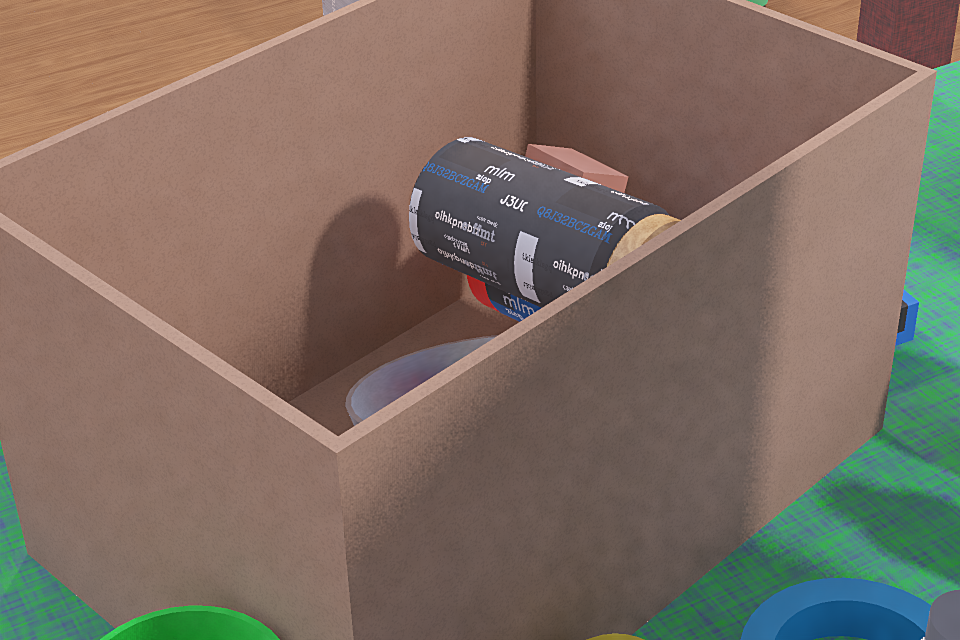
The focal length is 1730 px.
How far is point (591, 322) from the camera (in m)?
0.690
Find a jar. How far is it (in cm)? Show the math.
Pixel: (523, 220)
Edges: (513, 294), (559, 169)
Apparent span = sqrt((559 - 513)**2 + (294 - 169)**2) = 133 px
Actual span ~ 6.5 cm
Distance = focal length * actual span / apparent span = 1730 * 6.5 / 133 = 84.5 cm
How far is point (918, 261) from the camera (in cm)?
107.9
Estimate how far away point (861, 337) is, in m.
0.881
